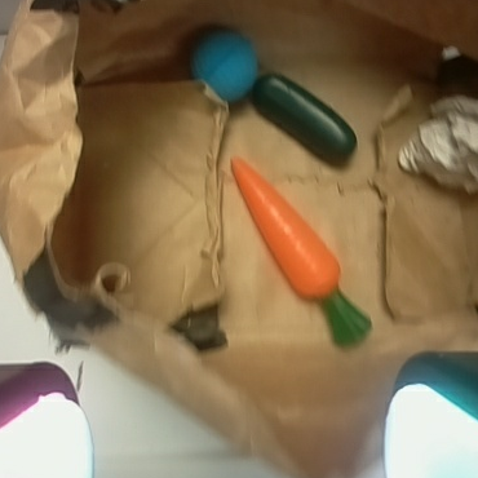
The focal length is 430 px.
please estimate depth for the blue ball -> 24.3 cm.
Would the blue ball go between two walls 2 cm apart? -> Nope.
